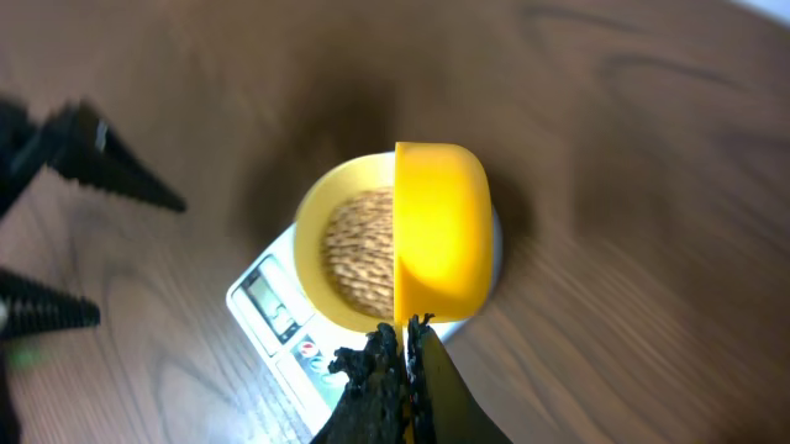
Query: Checking: how far is the bright yellow scoop located at x=442, y=197 from my camera right now? (in inches)
Result: 4.9 inches
Query: Give me the longest visible dimension of the bright yellow scoop located at x=442, y=197. (in inches)
Result: 2.3 inches
